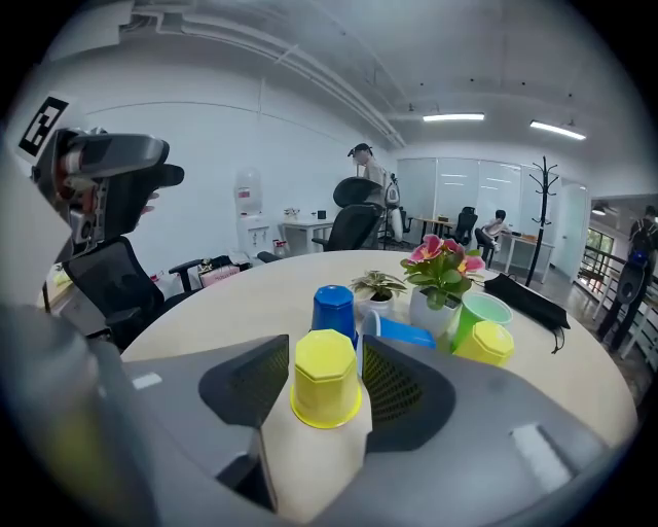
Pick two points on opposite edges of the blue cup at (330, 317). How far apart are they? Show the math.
Actual size ≈ 4.9 cm
Edge pixels: (313, 317), (354, 317)
Apparent size = 354 - 313 = 41 px
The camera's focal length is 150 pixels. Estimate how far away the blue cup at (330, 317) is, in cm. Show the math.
Depth = focal length · actual size / apparent size = 150 · 4.9 / 41 = 17.9 cm
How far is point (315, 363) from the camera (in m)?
0.097
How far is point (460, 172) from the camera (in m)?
2.799
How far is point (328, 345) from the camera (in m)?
0.113
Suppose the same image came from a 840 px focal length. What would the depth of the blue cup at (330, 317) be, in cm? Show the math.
Depth = focal length · actual size / apparent size = 840 · 4.9 / 41 = 100.4 cm
